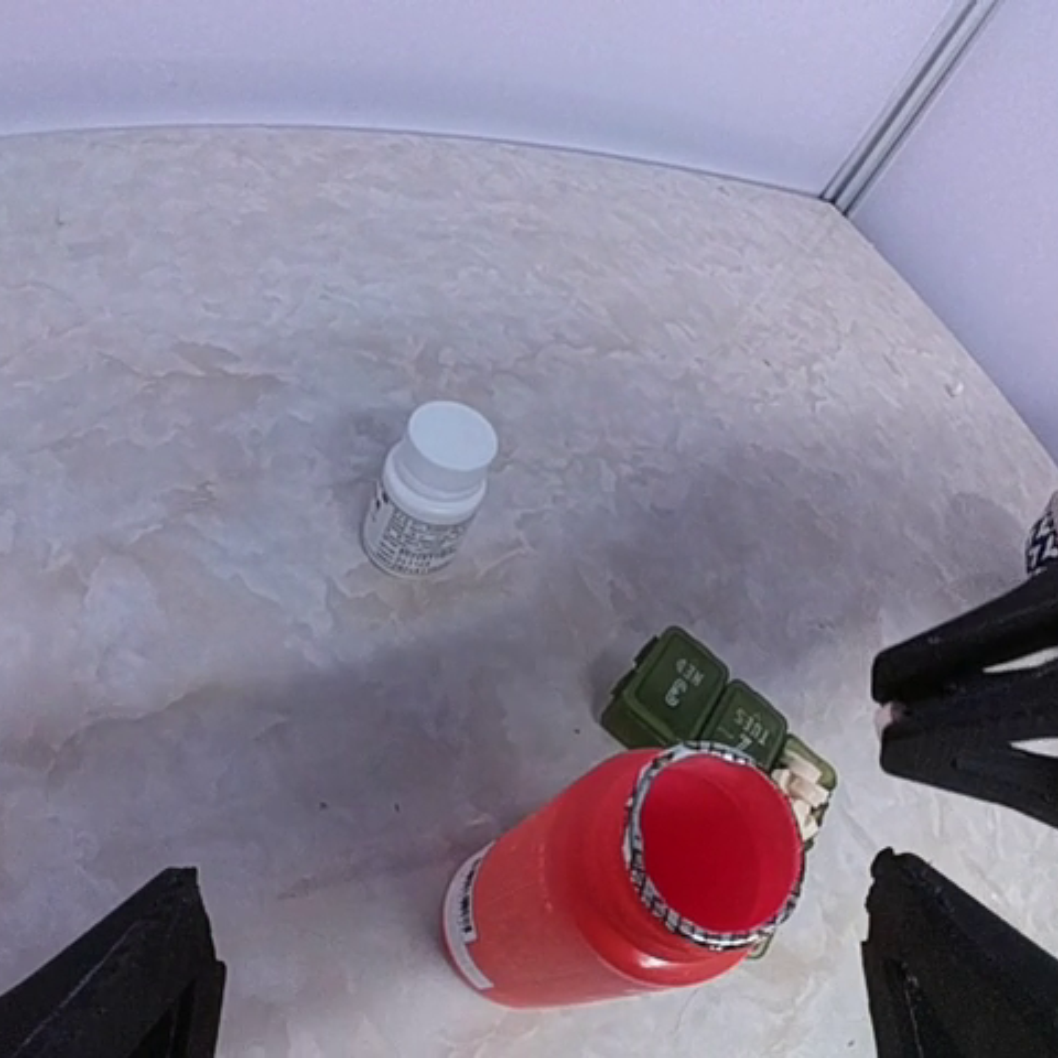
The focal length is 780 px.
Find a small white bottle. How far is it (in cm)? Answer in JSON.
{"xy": [430, 490], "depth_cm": 23.4}
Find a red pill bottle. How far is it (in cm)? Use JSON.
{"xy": [642, 882], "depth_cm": 12.6}
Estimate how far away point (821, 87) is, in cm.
62.6
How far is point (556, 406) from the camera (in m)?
0.354
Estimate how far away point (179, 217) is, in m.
0.335
